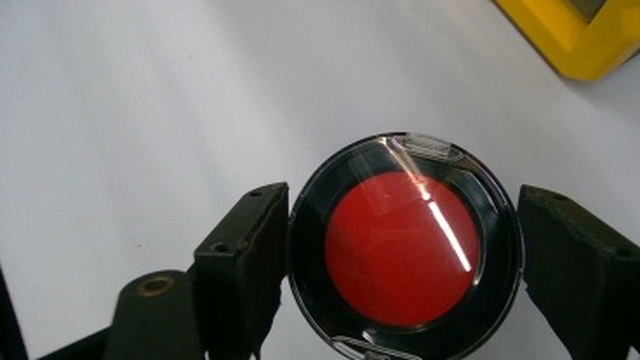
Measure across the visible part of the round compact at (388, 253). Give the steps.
Actual span ≈ 5.2 cm
Edges: (287, 253), (522, 253)
Apparent span = 522 - 287 = 235 px
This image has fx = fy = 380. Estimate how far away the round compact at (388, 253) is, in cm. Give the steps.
Depth = focal length * actual span / apparent span = 380 * 5.2 / 235 = 8.4 cm
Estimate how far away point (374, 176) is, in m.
0.086
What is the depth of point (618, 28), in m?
0.142
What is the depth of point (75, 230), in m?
0.192
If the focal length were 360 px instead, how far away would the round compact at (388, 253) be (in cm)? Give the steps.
Depth = focal length * actual span / apparent span = 360 * 5.2 / 235 = 8.0 cm
